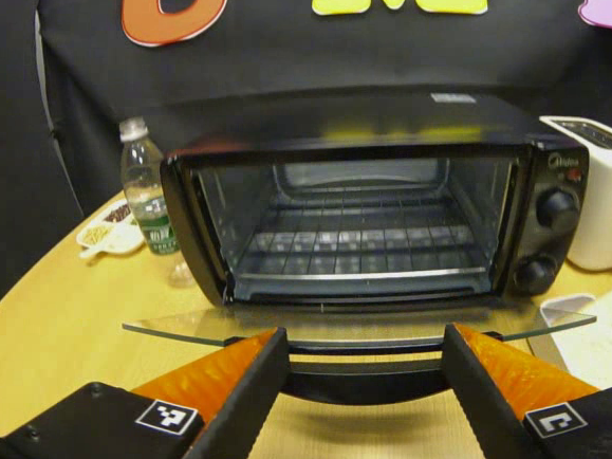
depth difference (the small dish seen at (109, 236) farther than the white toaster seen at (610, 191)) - 260 mm
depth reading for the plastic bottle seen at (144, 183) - 317 mm
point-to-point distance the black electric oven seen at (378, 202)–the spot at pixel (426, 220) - 71 mm
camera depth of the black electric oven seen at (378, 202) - 412 mm
